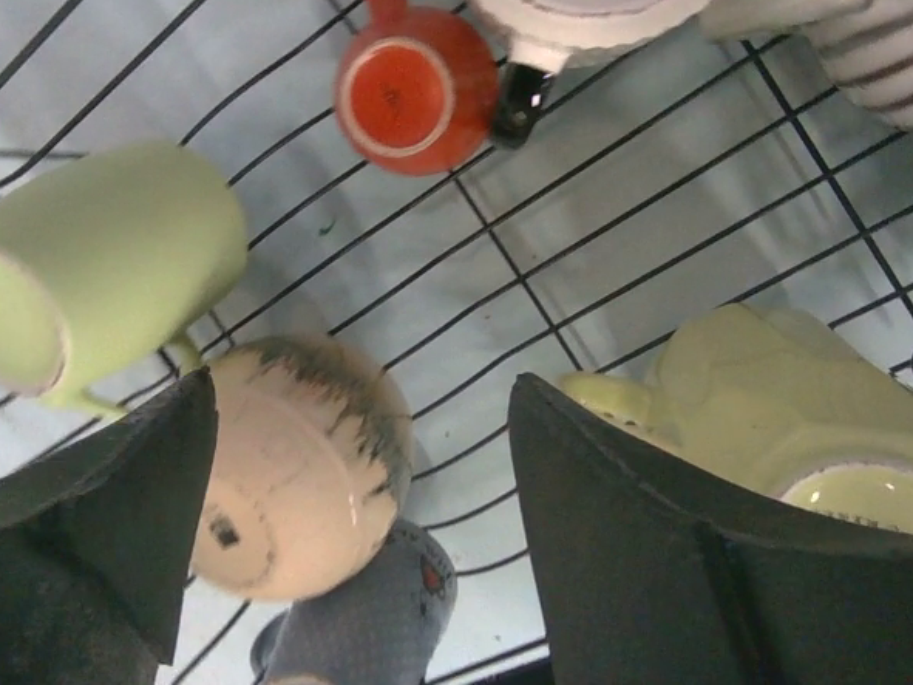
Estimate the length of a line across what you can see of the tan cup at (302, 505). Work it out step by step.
Real span ≈ 9.8 cm
Edges: (295, 600), (316, 337)
Apparent span = sqrt((316 - 295)^2 + (600 - 337)^2) = 264 px
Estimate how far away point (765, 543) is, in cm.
5.9
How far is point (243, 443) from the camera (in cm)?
22.6
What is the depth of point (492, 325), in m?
0.311
